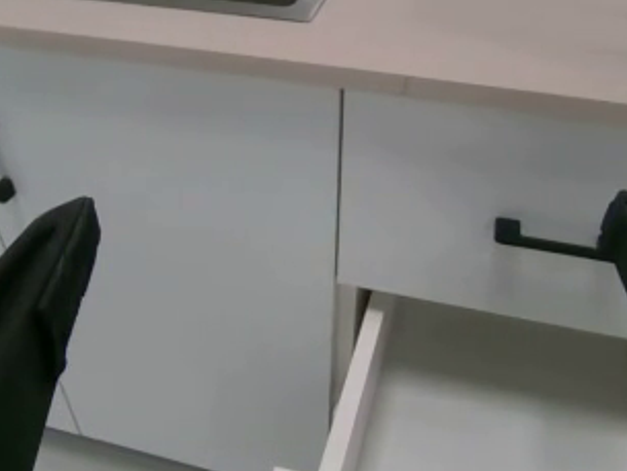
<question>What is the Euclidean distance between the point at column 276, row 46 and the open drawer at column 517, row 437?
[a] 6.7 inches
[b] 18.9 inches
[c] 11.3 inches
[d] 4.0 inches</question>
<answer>b</answer>
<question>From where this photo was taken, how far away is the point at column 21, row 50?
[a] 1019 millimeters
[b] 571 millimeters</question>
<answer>b</answer>
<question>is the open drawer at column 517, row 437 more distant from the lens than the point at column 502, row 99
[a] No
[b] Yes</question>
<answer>b</answer>
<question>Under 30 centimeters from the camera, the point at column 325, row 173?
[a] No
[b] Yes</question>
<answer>a</answer>
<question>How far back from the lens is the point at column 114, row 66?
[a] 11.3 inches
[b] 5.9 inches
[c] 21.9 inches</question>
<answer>c</answer>
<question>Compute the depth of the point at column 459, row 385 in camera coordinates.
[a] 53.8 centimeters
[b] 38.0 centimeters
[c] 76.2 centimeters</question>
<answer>c</answer>
